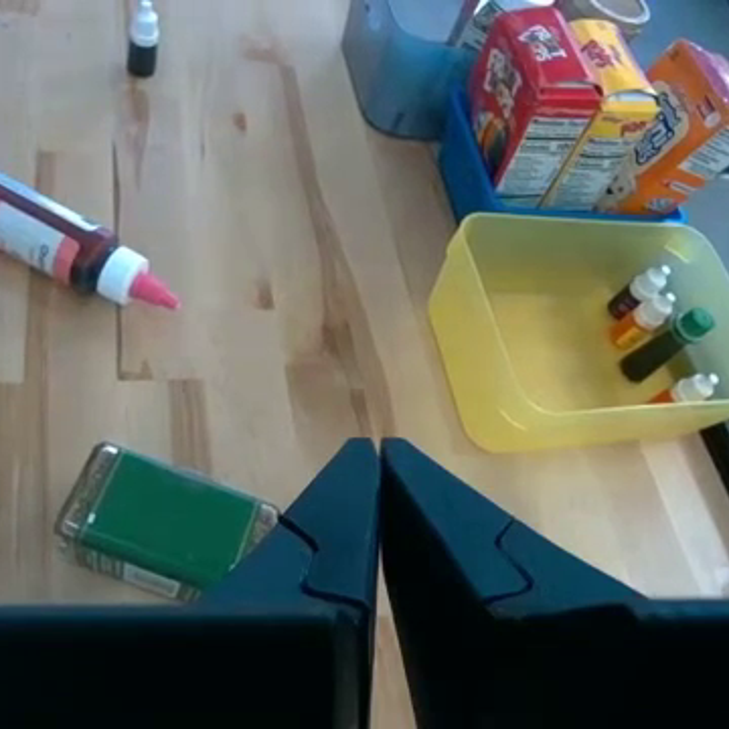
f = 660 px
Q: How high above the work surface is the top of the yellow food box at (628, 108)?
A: 12.9 centimeters.
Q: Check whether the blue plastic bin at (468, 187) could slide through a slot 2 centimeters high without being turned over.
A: Nope.
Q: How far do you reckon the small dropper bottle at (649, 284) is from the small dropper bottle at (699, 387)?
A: 7.7 centimeters.
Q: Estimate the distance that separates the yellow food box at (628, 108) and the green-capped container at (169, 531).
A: 32.5 centimeters.
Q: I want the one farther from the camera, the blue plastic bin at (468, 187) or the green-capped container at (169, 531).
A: The blue plastic bin.
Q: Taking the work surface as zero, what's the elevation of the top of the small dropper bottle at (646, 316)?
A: 4.4 centimeters.
